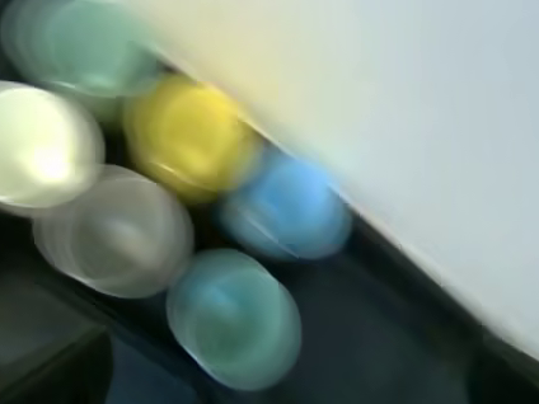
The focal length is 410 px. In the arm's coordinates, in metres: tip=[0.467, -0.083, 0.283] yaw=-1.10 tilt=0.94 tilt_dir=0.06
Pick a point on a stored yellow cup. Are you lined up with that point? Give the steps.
Stored yellow cup: pixel (192, 139)
Where the gripper would land, going straight down: (128, 379)
Gap right in the picture ~ 0.009 m
Gap up in the picture ~ 0.163 m
Picture right, in the arm's axes = (cos(yaw), sin(yaw)) = (cos(-1.10), sin(-1.10)) = (0.454, -0.891)
Picture up, in the arm's axes = (-sin(yaw), cos(yaw)) = (0.891, 0.454)
Move = gap right * picture right + gap up * picture up = 0.009 * (0.454, -0.891) + 0.163 * (0.891, 0.454) = (0.149, 0.066) m
Goal = tip + move = (0.467, -0.083) + (0.149, 0.066) = (0.616, -0.017) m
Distance to move = sqrt(0.149**2 + 0.066**2) = 0.163 m
Lined up (within 0.02 m)? 0.163 >= 0.02, so no
